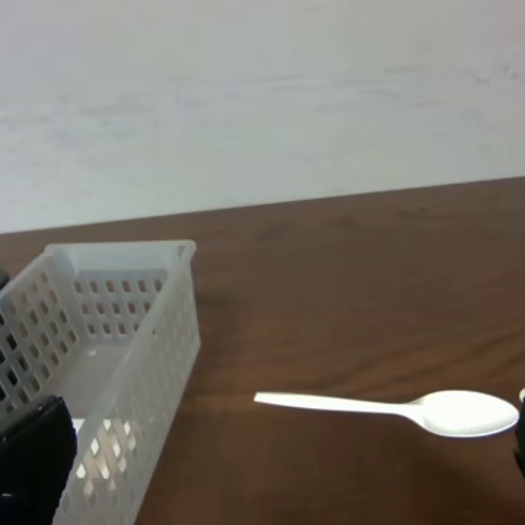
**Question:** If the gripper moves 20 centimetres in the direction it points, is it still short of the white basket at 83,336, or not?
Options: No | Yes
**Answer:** Yes

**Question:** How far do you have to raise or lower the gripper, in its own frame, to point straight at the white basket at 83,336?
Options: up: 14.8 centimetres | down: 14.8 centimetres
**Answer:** down: 14.8 centimetres

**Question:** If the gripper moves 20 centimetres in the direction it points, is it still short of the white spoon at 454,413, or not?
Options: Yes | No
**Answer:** No

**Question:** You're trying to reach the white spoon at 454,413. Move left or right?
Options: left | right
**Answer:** right

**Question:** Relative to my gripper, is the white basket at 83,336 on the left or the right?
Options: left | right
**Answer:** left

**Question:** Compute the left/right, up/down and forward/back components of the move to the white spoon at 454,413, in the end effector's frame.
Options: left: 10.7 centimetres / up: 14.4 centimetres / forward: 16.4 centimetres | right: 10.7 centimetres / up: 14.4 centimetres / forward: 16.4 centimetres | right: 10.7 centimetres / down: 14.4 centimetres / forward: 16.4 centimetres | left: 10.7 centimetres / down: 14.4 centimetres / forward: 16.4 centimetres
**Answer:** right: 10.7 centimetres / down: 14.4 centimetres / forward: 16.4 centimetres

